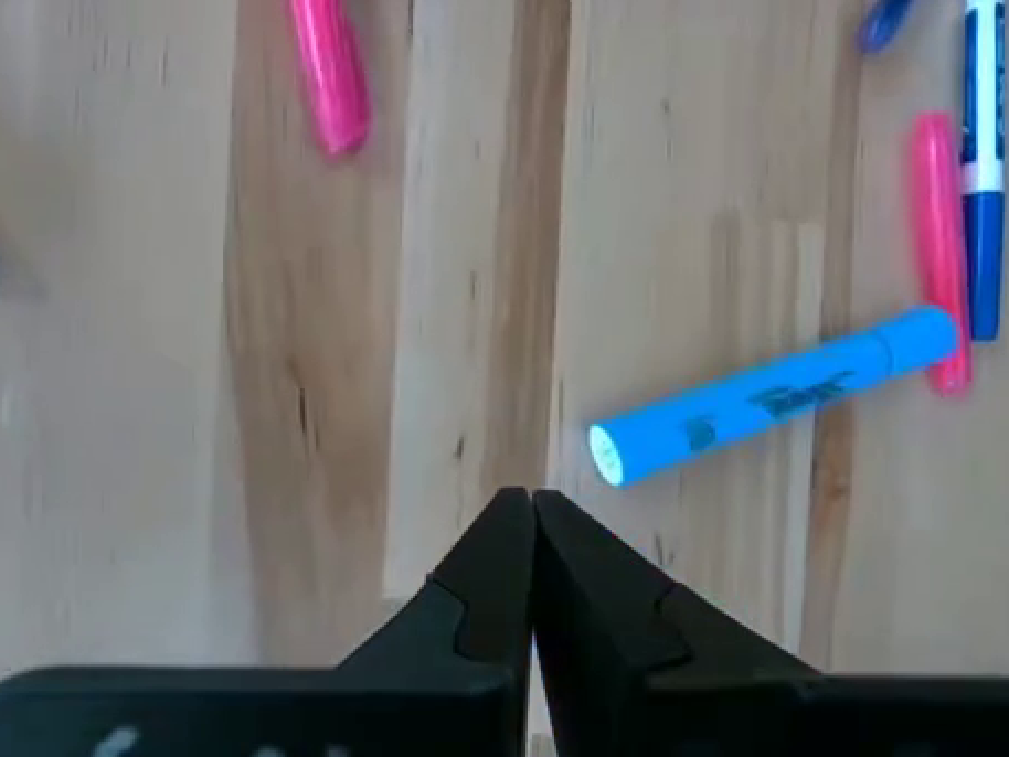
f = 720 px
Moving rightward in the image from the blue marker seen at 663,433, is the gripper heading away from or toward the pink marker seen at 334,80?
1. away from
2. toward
1
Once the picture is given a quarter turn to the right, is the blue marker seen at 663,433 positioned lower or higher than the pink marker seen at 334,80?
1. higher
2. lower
2
